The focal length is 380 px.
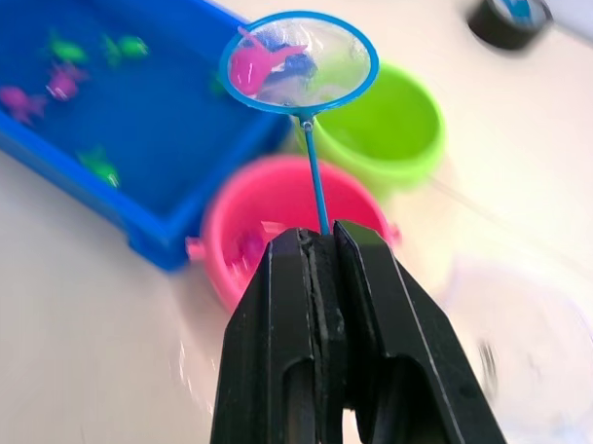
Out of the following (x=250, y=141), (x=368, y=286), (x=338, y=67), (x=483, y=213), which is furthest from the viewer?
(x=483, y=213)

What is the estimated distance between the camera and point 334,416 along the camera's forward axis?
64 mm

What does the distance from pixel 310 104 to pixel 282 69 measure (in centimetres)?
2.7

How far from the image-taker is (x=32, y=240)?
0.927ft

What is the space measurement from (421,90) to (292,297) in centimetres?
32.2

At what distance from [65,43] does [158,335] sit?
28.7cm

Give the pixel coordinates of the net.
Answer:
(299, 61)

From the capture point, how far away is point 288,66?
7.51 inches

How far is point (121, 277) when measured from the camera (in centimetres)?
28.6

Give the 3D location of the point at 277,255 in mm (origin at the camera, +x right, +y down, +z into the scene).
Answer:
(-4, 6, 72)

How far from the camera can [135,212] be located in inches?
9.84

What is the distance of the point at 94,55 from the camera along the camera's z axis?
0.354 m

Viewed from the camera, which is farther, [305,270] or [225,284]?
[225,284]

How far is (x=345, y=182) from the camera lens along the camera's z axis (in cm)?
26.5

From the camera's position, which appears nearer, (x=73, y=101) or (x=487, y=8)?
(x=73, y=101)

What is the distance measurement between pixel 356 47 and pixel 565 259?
1.100ft

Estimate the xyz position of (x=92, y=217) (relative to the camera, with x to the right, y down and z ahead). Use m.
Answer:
(-0.161, -0.004, 0.298)

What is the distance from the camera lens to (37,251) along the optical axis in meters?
0.281
